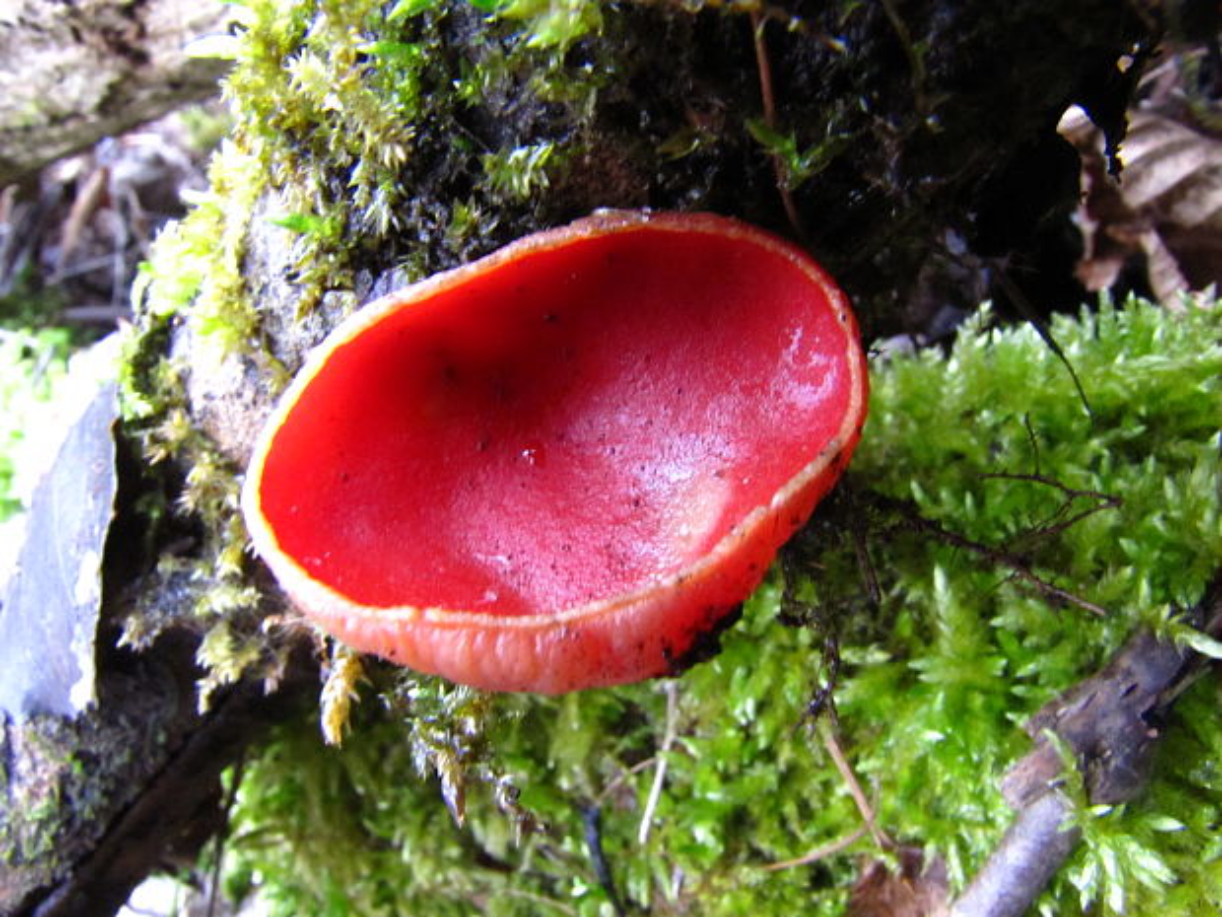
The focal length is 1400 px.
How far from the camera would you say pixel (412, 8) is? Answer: 8.2 cm
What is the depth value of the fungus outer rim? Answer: 7.6 cm
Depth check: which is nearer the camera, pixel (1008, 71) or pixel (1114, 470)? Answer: pixel (1008, 71)
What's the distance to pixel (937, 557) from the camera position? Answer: 10.5 cm
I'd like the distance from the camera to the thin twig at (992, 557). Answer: 9.9 cm
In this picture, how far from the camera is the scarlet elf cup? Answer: 9.5 cm
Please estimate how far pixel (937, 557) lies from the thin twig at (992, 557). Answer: 0.6 cm
